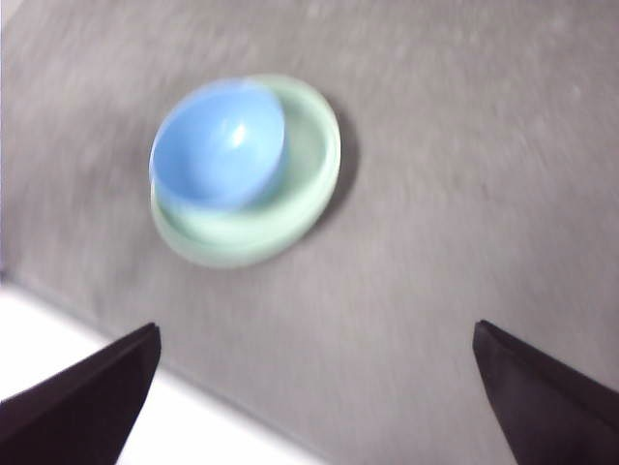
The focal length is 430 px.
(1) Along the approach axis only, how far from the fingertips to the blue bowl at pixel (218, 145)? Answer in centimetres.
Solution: 35 cm.
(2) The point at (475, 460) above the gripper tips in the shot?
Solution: No.
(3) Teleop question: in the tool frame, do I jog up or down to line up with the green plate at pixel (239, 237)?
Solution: Down.
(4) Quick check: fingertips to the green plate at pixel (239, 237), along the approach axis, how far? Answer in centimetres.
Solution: 28 cm.
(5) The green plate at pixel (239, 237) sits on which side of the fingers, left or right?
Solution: Left.
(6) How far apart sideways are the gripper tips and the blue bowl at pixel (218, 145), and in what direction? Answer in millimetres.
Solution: 102 mm to the left.
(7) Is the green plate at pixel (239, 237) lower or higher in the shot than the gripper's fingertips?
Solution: Higher.
